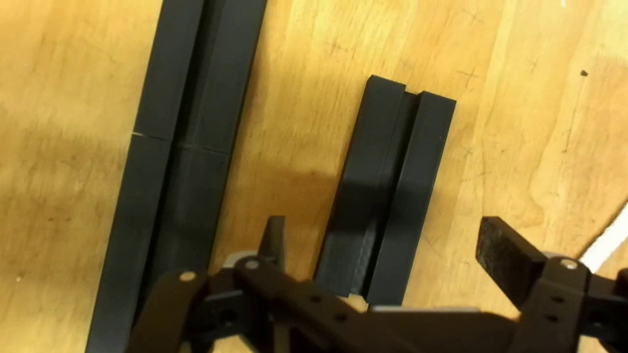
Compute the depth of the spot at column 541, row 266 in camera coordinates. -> around 4.8 in
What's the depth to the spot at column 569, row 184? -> around 10.9 in
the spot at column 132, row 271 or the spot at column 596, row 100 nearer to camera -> the spot at column 132, row 271
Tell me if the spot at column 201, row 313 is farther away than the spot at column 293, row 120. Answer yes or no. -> no
